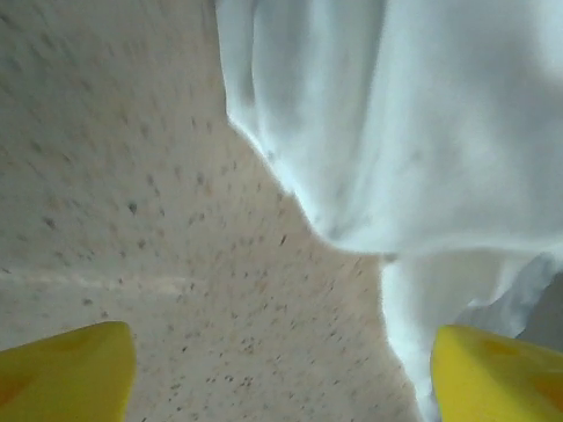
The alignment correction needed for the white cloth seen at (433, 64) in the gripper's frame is 5 cm to the right and 4 cm up.
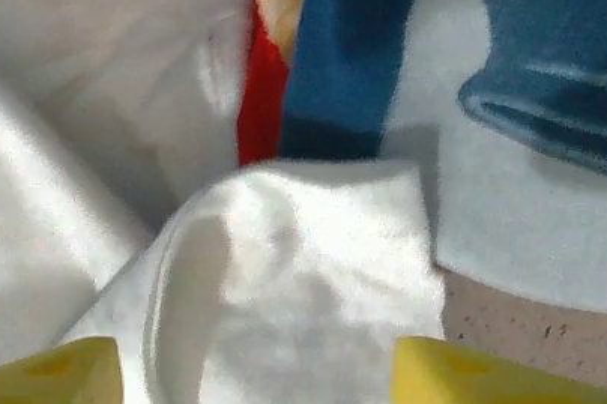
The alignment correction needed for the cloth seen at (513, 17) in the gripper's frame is 4 cm to the right and 5 cm up.
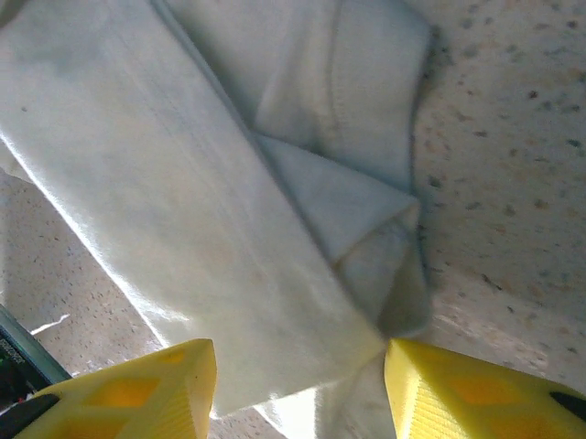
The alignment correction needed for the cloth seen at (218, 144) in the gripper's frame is 2 cm to the left and 5 cm up.
